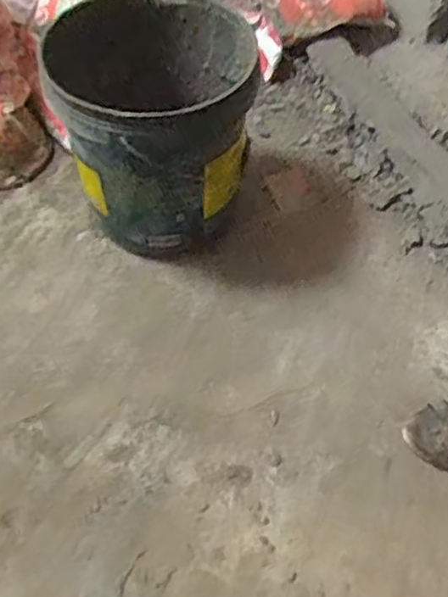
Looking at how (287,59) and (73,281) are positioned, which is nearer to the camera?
(73,281)

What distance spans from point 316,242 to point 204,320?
24.4cm

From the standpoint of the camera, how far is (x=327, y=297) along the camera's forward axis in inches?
41.71

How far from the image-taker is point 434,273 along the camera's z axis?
1080 millimetres

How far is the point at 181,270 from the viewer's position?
1.093m

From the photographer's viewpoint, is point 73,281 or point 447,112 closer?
point 73,281

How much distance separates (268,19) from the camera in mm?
1322

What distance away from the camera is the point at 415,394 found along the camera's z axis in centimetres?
95.6

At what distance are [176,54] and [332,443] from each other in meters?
0.661

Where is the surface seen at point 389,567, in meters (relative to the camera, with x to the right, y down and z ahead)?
(0.212, 0.346, 0.827)

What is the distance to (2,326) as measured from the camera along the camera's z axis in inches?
41.32

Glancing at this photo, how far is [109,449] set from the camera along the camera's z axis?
919mm

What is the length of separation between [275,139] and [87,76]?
398 mm

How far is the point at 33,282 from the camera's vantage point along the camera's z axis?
42.68 inches

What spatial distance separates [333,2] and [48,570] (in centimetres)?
119.3

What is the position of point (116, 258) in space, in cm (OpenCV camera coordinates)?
(-18.0, -6.8, 110.5)

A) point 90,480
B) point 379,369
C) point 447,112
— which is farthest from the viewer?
point 447,112

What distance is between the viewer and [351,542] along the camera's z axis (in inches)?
33.19

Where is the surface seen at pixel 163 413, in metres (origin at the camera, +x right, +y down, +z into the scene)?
(-0.087, 0.165, 0.940)

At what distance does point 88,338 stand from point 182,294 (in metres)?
0.162

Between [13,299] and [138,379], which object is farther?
[13,299]

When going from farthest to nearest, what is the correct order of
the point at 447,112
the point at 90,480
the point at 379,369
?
the point at 447,112 → the point at 379,369 → the point at 90,480

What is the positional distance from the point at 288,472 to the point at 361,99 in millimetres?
779
